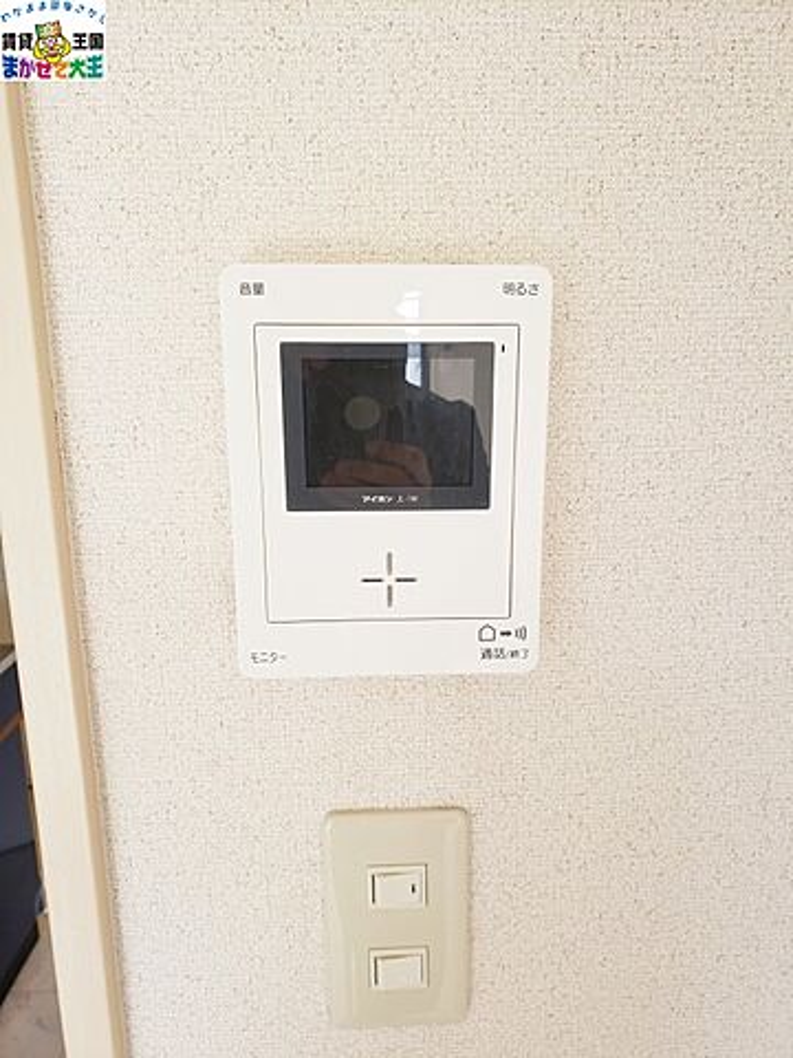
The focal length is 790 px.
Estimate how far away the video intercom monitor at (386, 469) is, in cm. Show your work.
Endpoints: (386, 264), (386, 675)
Actual size ≈ 17.1 cm
Size in the image = 675 − 264 = 411 px
Distance from the camera = focal length × actual size / size in the image = 790 × 17.1 / 411 = 32.9 cm
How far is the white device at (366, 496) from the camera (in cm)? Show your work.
Endpoints: (382, 262), (379, 676)
Actual size ≈ 17.2 cm
Size in the image = √((382 − 379)² + (676 − 262)²) = 414 px
Distance from the camera = focal length × actual size / size in the image = 790 × 17.2 / 414 = 32.8 cm
